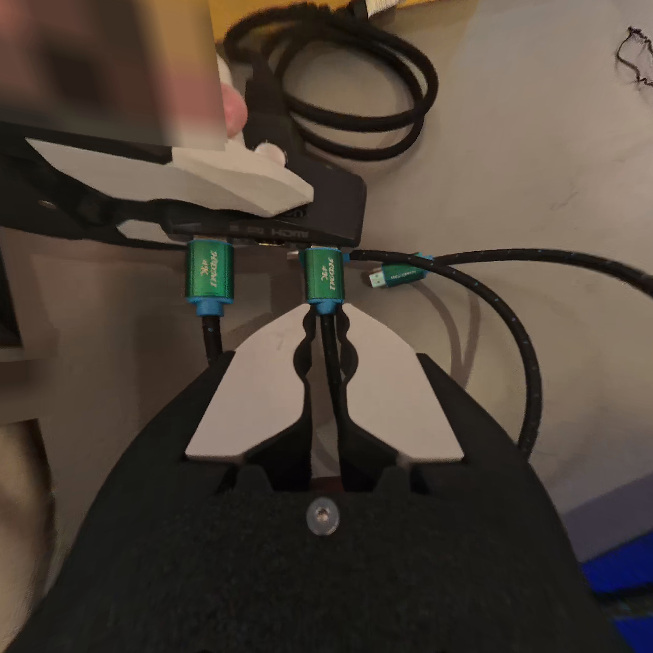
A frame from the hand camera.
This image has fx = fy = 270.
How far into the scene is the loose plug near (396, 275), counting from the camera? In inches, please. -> 7.4
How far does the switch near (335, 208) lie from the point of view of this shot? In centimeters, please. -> 13.3
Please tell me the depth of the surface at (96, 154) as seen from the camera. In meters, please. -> 0.086
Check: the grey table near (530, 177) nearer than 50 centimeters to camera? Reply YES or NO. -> YES
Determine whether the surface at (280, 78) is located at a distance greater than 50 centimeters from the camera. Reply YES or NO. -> NO
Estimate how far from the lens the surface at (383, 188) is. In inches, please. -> 8.2
